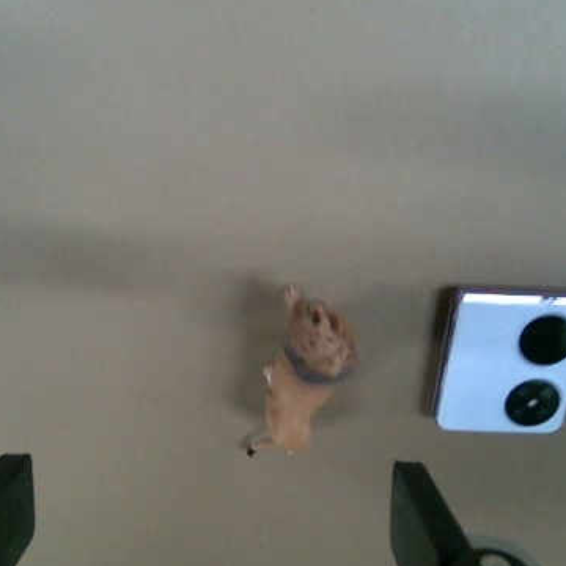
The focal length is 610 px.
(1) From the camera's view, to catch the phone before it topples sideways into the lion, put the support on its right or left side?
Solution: left
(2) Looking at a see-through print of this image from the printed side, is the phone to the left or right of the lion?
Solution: right
